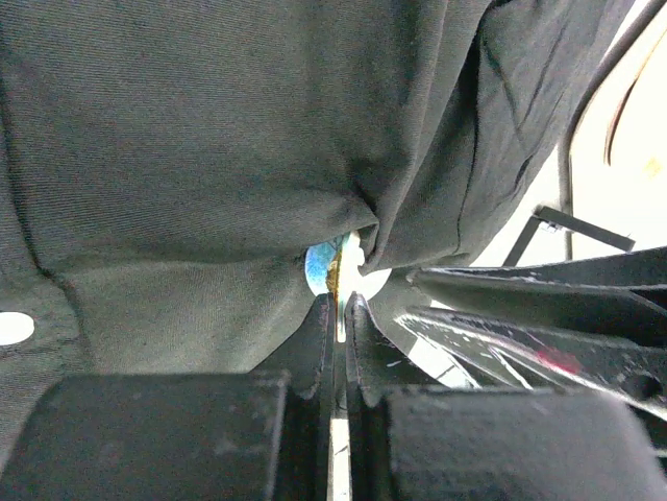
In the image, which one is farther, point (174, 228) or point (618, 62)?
point (618, 62)

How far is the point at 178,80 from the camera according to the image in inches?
4.15

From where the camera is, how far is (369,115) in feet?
0.470

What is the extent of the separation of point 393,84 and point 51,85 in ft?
0.324

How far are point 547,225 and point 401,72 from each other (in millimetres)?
250

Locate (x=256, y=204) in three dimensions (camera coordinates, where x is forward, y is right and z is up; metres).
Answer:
(0.140, -0.028, 0.016)

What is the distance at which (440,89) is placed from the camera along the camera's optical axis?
156 millimetres

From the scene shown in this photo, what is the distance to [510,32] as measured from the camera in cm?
15.3

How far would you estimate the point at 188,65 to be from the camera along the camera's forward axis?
0.105 meters

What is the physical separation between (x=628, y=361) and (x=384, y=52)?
0.399ft

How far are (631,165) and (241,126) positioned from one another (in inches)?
15.22

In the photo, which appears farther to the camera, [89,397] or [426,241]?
[426,241]

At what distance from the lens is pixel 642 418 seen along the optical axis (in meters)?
0.125

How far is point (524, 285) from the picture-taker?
14.3cm

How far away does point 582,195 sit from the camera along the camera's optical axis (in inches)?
14.20

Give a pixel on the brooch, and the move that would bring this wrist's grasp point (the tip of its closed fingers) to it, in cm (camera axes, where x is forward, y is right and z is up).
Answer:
(336, 266), offset (0.3, -0.2, 1.3)

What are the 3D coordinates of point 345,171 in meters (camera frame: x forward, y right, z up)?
(0.154, 0.002, 0.030)

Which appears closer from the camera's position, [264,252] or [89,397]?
[89,397]
